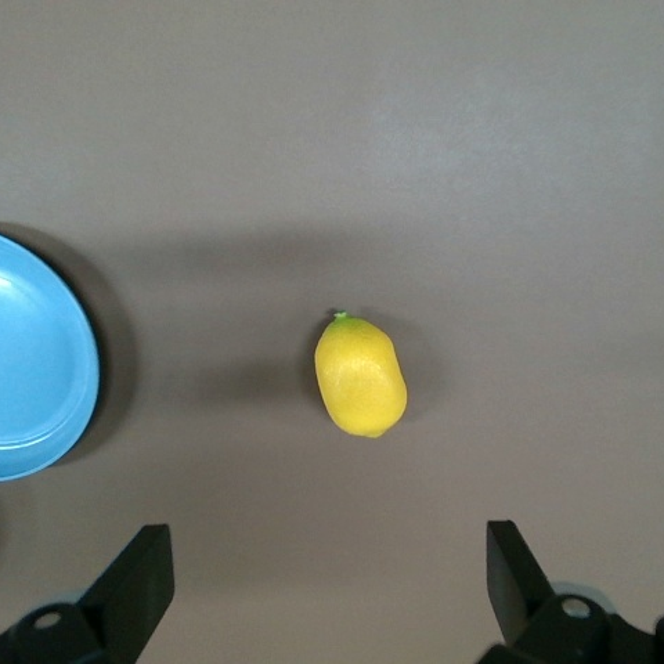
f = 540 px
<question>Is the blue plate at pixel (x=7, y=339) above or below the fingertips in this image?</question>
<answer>Above.</answer>
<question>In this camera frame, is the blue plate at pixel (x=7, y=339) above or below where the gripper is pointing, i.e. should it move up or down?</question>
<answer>Up.</answer>
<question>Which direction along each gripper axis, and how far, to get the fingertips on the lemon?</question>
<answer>Right by 0.009 meters / up by 0.006 meters / forward by 0.194 meters.</answer>
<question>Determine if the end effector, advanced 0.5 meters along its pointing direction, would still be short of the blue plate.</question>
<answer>No.</answer>
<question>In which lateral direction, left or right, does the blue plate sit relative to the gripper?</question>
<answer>Left.</answer>
